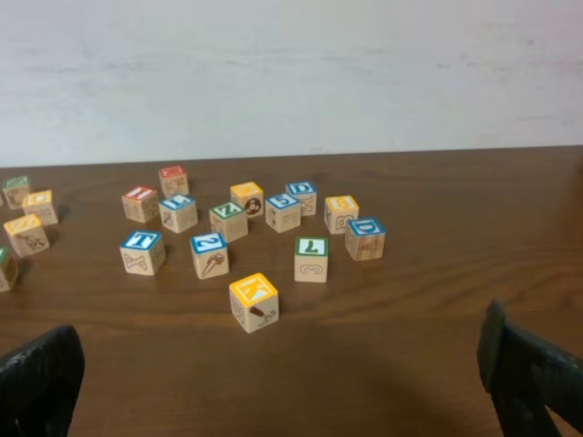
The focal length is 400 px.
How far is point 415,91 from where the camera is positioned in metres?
0.60

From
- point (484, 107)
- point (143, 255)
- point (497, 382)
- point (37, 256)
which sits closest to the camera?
point (497, 382)

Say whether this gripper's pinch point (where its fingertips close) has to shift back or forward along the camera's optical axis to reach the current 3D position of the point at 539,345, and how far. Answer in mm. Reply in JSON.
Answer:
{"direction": "back", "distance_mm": 17}

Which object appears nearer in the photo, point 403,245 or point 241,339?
point 241,339

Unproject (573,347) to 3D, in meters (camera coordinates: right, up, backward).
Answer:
(0.213, -0.098, -0.303)

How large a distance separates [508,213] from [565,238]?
2.52 inches

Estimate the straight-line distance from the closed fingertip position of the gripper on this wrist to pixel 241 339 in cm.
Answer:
22.3

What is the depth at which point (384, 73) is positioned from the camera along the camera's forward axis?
57.9 centimetres

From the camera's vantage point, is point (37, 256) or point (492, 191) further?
point (492, 191)

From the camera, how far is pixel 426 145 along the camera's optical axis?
64.5 centimetres

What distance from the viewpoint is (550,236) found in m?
0.43

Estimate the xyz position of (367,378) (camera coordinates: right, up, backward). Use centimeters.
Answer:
(5.3, -11.2, -27.9)

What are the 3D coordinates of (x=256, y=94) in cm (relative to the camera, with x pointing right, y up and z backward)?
(-5.1, 18.1, -57.1)

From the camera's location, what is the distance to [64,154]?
0.58 metres

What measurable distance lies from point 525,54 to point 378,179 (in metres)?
0.29

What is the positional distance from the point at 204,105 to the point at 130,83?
0.347 ft

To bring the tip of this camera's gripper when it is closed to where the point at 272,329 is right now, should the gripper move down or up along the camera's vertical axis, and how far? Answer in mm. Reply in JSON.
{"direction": "down", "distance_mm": 54}

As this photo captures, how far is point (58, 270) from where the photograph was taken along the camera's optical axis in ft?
1.24

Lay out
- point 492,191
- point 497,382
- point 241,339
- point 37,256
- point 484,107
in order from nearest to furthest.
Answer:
point 497,382 → point 241,339 → point 37,256 → point 492,191 → point 484,107

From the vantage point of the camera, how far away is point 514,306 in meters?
0.34

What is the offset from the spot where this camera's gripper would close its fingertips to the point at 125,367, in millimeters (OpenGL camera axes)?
(-118, -74, -188)

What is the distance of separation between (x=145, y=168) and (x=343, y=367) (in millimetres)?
433

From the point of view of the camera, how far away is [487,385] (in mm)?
96

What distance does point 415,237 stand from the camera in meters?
0.43

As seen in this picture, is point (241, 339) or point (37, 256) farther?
point (37, 256)

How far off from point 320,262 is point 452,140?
0.41 meters

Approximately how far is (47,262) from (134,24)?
0.33 meters
